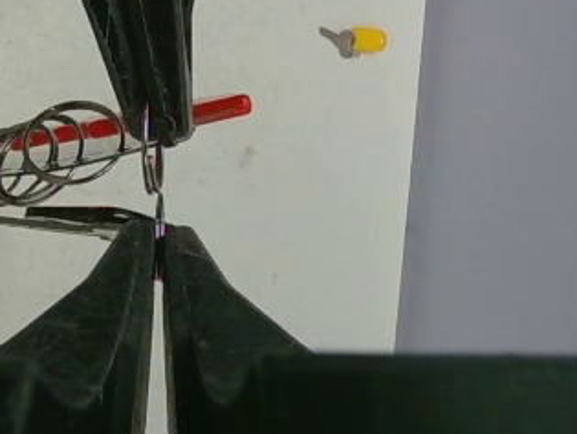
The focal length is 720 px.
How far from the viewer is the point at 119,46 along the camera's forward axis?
0.422 ft

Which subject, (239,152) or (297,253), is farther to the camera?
(297,253)

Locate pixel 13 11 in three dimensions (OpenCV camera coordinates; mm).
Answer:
(-158, -118, 391)

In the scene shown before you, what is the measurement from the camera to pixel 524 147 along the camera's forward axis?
28.57 inches

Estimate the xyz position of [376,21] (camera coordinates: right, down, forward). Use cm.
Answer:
(8.6, -19.4, 72.2)

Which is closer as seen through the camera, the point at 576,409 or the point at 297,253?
the point at 576,409

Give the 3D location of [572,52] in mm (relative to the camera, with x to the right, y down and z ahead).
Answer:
(264, -156, 713)

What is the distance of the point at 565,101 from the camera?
711mm

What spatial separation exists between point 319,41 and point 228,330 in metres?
0.580

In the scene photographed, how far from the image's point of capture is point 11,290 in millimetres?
398

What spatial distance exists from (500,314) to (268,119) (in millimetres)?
296

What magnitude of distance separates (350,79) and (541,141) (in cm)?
18.9

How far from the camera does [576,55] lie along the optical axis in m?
0.711

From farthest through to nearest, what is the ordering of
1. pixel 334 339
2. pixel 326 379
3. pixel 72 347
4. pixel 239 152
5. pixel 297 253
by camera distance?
pixel 334 339 > pixel 297 253 > pixel 239 152 > pixel 72 347 > pixel 326 379

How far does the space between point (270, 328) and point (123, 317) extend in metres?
0.019

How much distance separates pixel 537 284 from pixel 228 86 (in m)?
0.345

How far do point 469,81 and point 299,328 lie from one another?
0.326 meters

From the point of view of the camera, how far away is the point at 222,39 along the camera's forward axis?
0.540 meters

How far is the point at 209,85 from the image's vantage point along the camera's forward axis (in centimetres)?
53.0

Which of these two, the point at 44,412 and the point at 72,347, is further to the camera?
the point at 72,347

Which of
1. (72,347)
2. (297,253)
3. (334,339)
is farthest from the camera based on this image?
(334,339)

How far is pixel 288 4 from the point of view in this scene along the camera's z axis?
60.5 centimetres

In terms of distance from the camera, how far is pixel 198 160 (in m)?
0.522
